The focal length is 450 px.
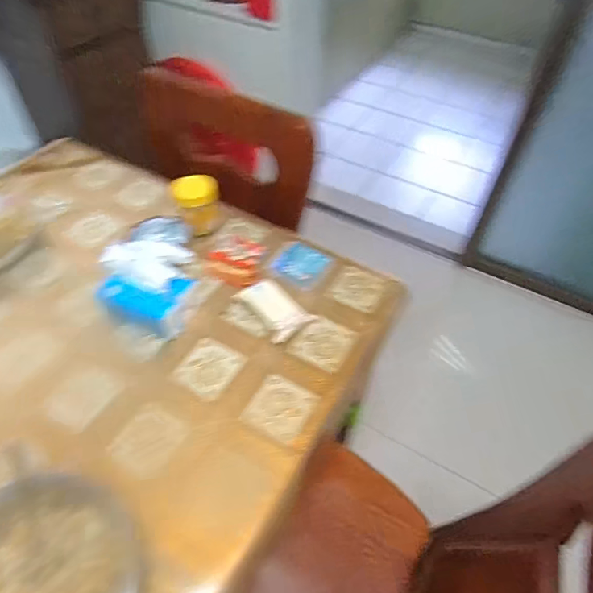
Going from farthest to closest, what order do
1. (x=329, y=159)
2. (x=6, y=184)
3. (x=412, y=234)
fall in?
1. (x=329, y=159)
2. (x=412, y=234)
3. (x=6, y=184)

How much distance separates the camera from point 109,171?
3.019 ft

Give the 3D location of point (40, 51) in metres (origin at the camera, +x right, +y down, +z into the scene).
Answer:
(-0.863, -0.827, 1.510)

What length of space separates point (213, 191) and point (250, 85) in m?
1.152

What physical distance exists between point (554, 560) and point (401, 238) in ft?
5.602

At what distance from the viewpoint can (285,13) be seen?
158.4 cm

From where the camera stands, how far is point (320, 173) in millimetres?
2380

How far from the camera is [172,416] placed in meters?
0.594

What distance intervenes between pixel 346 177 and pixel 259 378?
6.318ft

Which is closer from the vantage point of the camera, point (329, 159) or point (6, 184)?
point (6, 184)

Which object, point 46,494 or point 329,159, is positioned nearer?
point 46,494

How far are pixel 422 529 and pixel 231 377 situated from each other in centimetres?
48.5

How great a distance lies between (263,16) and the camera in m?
1.584

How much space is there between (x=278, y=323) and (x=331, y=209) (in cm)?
163.1

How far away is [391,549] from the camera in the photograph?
0.800 m

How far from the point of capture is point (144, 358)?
25.43 inches

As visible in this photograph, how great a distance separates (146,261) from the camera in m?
0.661

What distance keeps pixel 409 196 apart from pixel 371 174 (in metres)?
0.229

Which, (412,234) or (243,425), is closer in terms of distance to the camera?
(243,425)

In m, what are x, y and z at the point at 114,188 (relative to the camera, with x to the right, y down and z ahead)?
(-0.370, -0.218, 0.909)

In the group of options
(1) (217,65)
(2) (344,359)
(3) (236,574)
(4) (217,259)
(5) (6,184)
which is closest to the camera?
(3) (236,574)

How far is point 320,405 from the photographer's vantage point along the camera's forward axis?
0.614m

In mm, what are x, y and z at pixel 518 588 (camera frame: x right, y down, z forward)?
(254, 334, 512)
